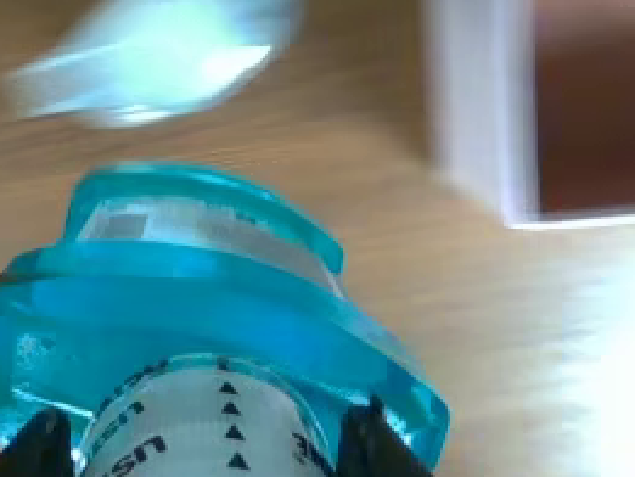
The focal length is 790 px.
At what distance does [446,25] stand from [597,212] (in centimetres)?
10.9

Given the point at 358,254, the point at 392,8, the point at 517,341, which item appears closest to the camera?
the point at 392,8

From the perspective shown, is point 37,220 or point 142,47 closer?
point 142,47

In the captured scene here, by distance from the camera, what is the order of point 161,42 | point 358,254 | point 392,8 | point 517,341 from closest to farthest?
1. point 161,42
2. point 392,8
3. point 358,254
4. point 517,341

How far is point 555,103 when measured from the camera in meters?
0.388

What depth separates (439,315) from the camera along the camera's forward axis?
41.1cm

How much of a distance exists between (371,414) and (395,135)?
29.8 centimetres

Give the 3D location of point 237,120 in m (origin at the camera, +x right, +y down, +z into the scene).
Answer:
(-0.039, -0.056, 0.369)

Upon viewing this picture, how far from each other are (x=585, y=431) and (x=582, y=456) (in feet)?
0.046

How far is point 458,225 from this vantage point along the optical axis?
0.399 metres

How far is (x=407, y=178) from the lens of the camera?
389 mm

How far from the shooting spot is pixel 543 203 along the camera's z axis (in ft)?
1.074

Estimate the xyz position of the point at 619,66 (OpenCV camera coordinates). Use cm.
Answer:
(14.0, -8.2, 38.7)

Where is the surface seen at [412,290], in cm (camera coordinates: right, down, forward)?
(4.5, 2.5, 40.6)

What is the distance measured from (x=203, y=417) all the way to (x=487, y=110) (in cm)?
25.1

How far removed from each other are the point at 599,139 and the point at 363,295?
0.444ft

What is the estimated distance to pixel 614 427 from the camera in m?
0.444

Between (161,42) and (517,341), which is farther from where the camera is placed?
(517,341)

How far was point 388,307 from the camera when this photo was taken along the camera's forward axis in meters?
0.407

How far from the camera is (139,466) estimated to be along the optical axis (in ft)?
0.274

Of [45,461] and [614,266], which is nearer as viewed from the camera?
[45,461]

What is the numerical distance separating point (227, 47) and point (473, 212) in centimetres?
19.4

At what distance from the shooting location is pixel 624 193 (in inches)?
13.60
